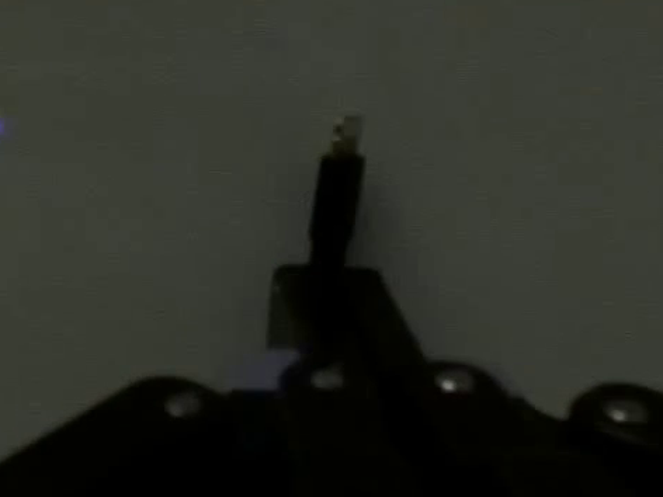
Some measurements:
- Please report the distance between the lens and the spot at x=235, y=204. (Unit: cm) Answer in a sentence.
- From the look of it, the spot at x=235, y=204 is 18.0 cm from the camera.
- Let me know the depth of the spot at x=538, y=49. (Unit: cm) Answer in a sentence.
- The spot at x=538, y=49 has a depth from the camera of 18.8 cm.
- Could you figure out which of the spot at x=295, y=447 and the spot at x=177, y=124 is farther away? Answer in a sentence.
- Between the spot at x=295, y=447 and the spot at x=177, y=124, the object deeper in the scene is the spot at x=177, y=124.
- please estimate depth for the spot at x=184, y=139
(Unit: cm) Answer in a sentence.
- In camera coordinates, the spot at x=184, y=139 has a depth of 17.7 cm.
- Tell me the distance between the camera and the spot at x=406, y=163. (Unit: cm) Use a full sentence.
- The distance from the camera to the spot at x=406, y=163 comes out to 18.6 cm.
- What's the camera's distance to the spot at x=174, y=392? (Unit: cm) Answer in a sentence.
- The distance from the camera to the spot at x=174, y=392 is 12.0 cm.
